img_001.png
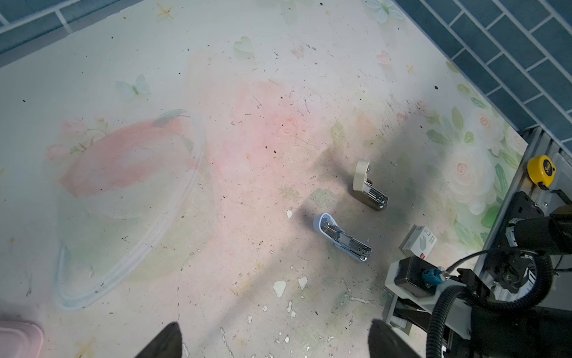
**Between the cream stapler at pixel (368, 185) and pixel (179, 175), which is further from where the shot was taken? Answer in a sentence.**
The cream stapler at pixel (368, 185) is further away.

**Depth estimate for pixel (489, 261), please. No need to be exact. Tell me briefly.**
Close to 42 cm.

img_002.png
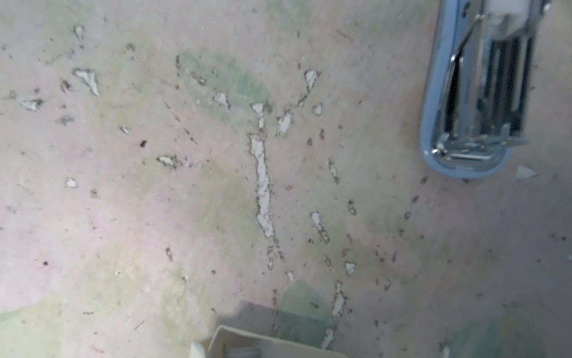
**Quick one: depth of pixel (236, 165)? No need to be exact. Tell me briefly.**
About 11 cm.

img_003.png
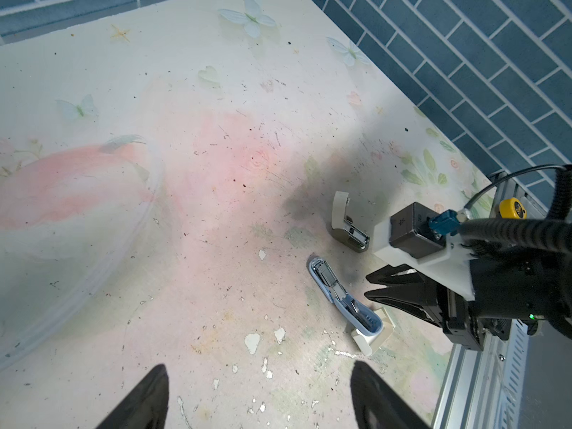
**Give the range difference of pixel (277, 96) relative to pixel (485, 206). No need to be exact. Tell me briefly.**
Close to -13 cm.

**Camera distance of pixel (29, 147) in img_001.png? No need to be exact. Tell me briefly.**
Depth: 27 cm.

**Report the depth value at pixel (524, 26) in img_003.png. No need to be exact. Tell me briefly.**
Depth: 53 cm.

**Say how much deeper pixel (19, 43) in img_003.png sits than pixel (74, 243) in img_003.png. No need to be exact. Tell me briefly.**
Estimated 6 cm.

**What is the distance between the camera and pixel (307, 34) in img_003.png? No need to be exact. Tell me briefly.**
56 cm, roughly.

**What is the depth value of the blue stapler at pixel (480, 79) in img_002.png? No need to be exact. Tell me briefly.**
Estimated at 10 cm.

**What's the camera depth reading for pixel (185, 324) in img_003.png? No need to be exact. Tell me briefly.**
Somewhere near 24 cm.

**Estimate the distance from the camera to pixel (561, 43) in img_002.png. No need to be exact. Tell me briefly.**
Somewhere near 12 cm.

